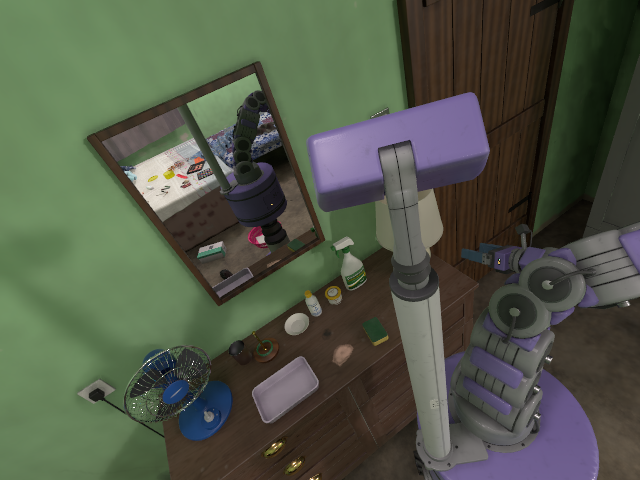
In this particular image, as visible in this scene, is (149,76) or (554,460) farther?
(149,76)

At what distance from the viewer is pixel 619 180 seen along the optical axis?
170.7 centimetres

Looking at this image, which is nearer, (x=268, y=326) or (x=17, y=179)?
(x=17, y=179)

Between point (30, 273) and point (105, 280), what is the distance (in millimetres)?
178

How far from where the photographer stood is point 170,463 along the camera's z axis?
1107mm

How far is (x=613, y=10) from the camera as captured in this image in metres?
1.644

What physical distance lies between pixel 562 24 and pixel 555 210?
1357 mm

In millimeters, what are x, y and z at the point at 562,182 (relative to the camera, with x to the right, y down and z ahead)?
(1666, -395, 2227)

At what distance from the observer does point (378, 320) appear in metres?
1.257

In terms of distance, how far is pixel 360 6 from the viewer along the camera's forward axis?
1.015 m

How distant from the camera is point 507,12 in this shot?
4.217 ft

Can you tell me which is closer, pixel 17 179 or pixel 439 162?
pixel 439 162

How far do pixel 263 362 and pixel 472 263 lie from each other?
144.3cm

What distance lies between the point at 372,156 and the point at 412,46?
1.092m

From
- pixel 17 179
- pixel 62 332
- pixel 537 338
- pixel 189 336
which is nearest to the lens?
pixel 537 338

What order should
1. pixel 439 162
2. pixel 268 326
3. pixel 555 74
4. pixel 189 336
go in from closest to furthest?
pixel 439 162
pixel 189 336
pixel 268 326
pixel 555 74

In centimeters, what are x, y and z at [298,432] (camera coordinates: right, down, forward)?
(-7.7, 69.3, 116.7)

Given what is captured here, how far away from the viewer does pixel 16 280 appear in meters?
0.895

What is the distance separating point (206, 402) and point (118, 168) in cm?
86.0

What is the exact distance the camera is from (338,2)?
97.8cm

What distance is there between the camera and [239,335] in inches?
55.08

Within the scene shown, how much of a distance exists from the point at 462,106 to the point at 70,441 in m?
1.672

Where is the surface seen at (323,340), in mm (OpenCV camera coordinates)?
(14, 402, 1297)
